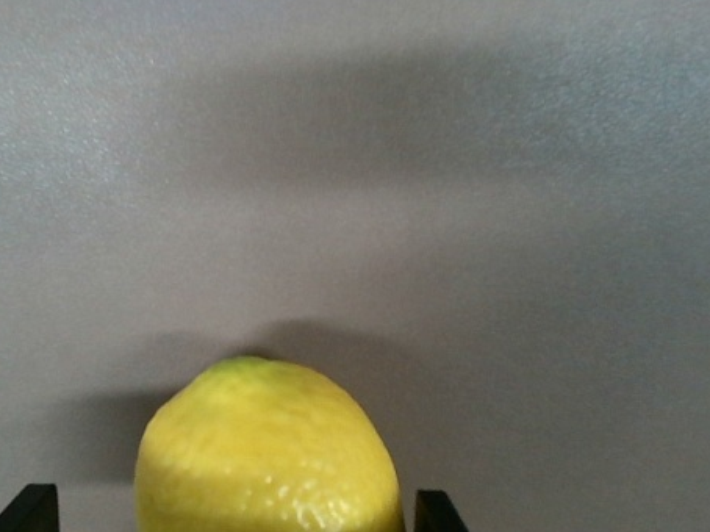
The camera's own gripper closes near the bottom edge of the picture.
Distance between end-effector fingertips and the lemon @ (271, 509), in centimetres? Format: JSON -> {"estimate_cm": 4.3}
